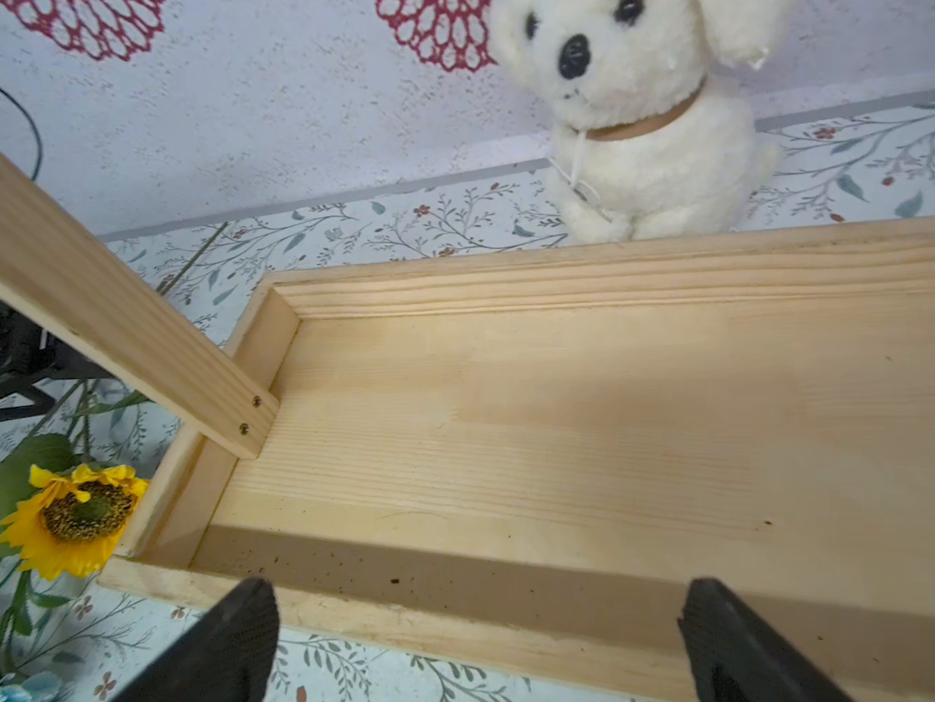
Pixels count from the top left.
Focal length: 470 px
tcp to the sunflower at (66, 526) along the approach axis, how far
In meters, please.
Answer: ~0.183 meters.
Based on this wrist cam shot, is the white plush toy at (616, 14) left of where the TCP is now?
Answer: No.
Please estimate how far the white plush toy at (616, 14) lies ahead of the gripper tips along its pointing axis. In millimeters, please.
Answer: ~216 millimeters.
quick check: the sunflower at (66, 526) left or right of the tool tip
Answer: Left.
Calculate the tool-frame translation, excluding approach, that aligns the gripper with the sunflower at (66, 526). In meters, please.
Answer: 0.304 meters left, 0.176 meters down.
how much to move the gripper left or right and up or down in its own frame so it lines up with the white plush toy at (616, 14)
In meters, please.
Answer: 0.067 meters right, 0.121 meters up.
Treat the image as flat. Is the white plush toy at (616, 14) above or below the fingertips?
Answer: Above.
